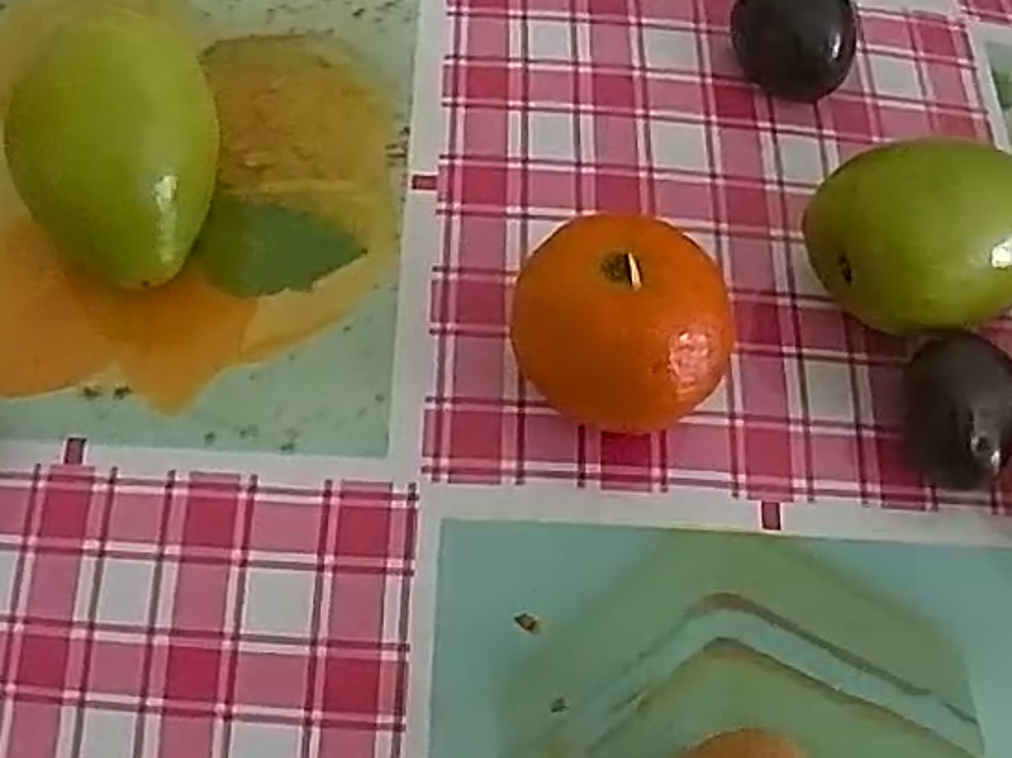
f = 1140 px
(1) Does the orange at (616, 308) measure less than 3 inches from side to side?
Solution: yes
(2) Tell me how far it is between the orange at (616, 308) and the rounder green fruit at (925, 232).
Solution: 2.3 inches
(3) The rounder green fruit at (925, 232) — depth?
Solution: 7.1 inches
